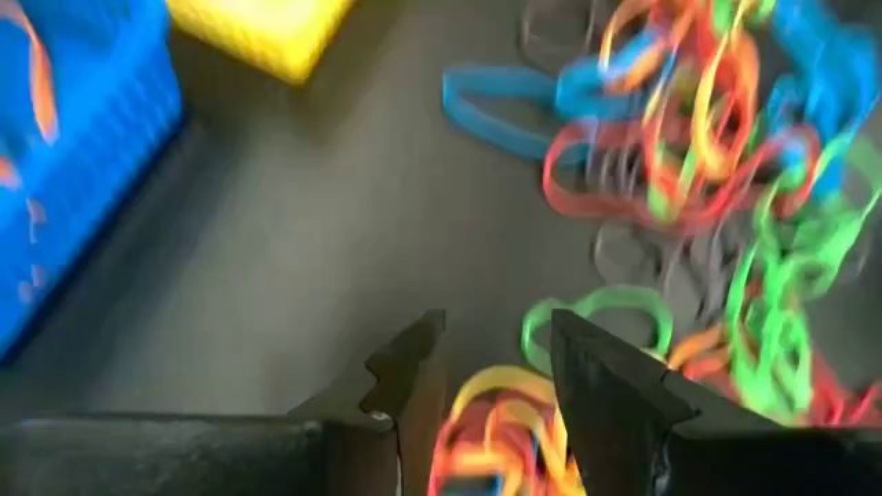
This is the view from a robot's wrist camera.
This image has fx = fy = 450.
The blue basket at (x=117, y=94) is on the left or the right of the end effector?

left

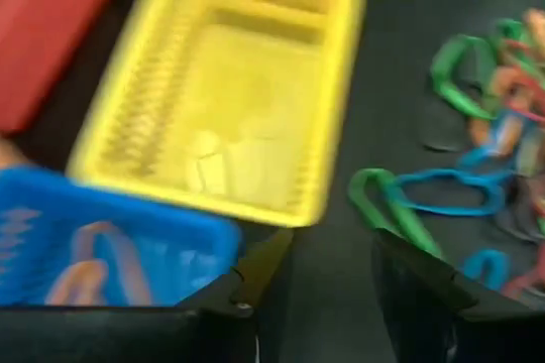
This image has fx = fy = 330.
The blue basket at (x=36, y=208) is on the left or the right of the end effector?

left

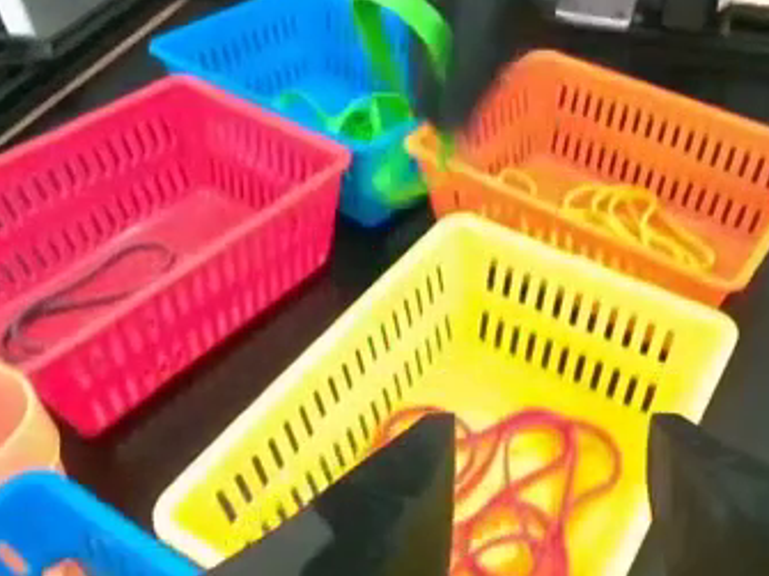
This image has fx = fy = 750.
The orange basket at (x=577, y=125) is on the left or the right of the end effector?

right

